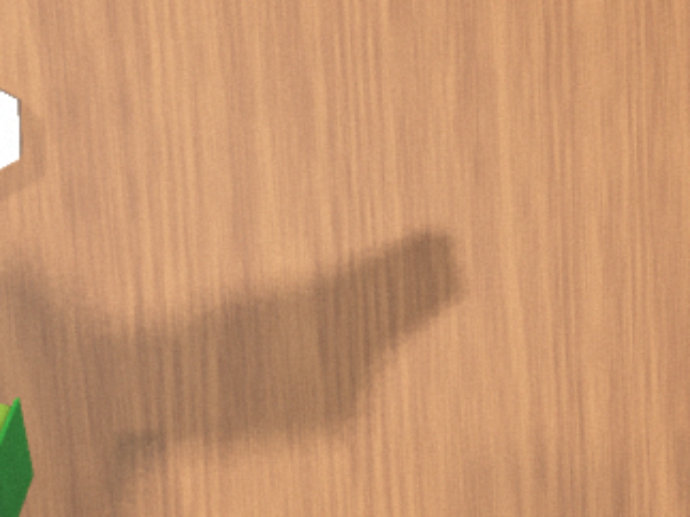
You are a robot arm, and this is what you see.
From the camera, how far is point (x=246, y=35)? 16.2cm
What is the distance between the camera and point (x=56, y=161)? 15.8cm
How far away from the viewer does point (x=124, y=413) sit? 16.9cm
What depth does the camera see point (x=646, y=392) at? 19.7cm
please estimate depth for point (x=338, y=370) 17.8cm
